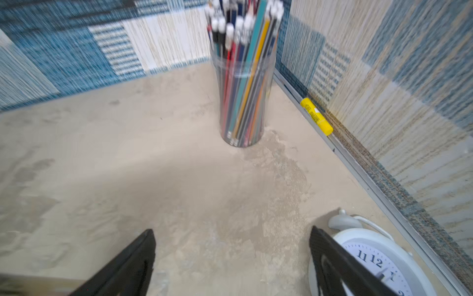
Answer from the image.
Operator: If we only count the gripper's forward direction, how far is the white alarm clock from the fingertips?
A) 1.2 inches B) 0.7 inches C) 3.2 inches D) 1.9 inches
Robot: D
Operator: Left/right offset of the yellow tube with respect to the end effector?
A) left: 7.0 inches B) right: 7.0 inches
Robot: B
Operator: Is the yellow tube still farther away than 24 inches along the line the tool tip is pointing?
A) No B) Yes
Robot: A
Operator: If you want to line up with the white alarm clock, is it a left or a right move?
A) left B) right
Robot: B
Operator: Please tell me how far I should go up or down in the gripper's frame to center on the white alarm clock.
A) up: 3.9 inches B) down: 3.9 inches
Robot: B
